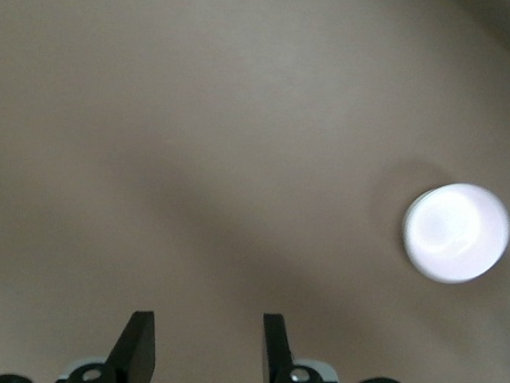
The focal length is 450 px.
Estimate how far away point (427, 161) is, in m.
0.566
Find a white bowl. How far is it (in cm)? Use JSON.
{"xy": [457, 223], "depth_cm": 56.4}
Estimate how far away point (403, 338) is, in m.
0.609
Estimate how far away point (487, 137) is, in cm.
55.6
